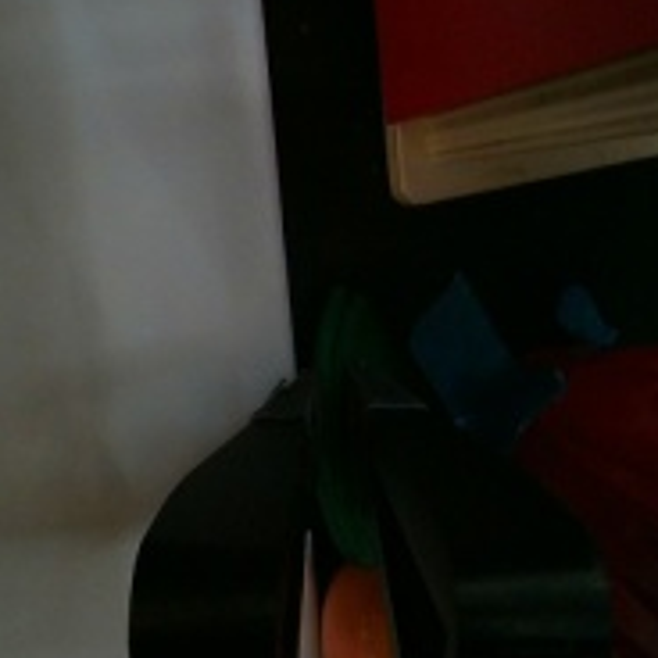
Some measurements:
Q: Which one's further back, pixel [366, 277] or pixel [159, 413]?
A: Pixel [366, 277].
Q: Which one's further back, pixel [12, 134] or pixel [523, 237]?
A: Pixel [523, 237].
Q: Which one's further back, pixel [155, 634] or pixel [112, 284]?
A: Pixel [112, 284].
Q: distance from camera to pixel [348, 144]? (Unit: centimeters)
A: 14.8 cm.
